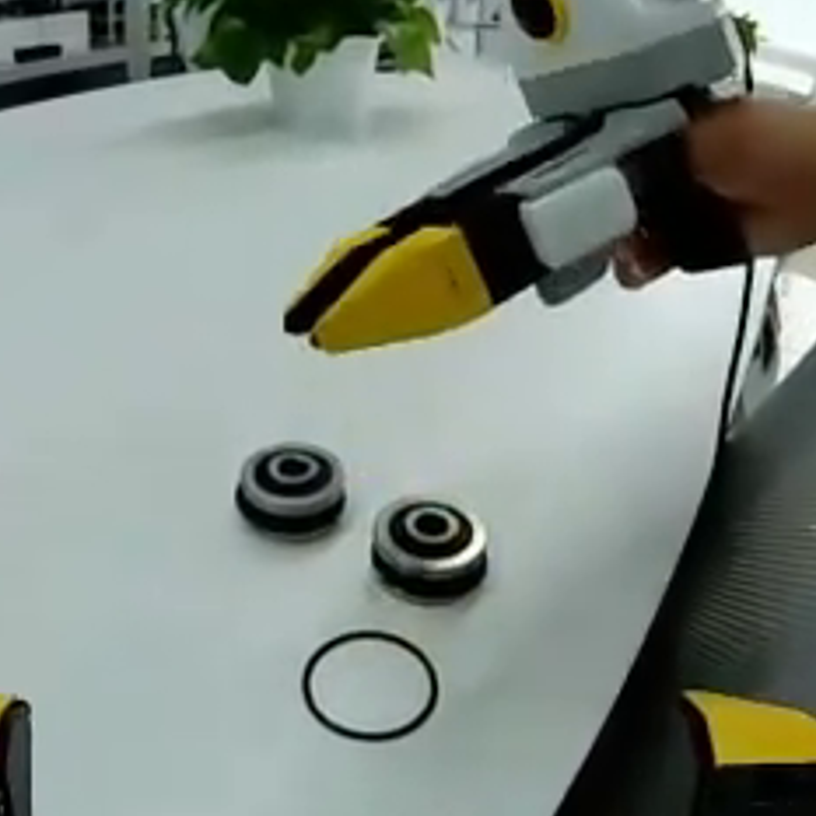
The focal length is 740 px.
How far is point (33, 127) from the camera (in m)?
0.96
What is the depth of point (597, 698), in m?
0.22
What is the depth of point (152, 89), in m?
1.25
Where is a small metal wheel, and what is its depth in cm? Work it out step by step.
Pixel: (292, 495)
Edges: (236, 492), (344, 492)
Apparent size = 344 - 236 = 108 px
Actual size ≈ 4.2 cm
Distance from the camera = focal length · actual size / apparent size = 740 · 4.2 / 108 = 28.8 cm
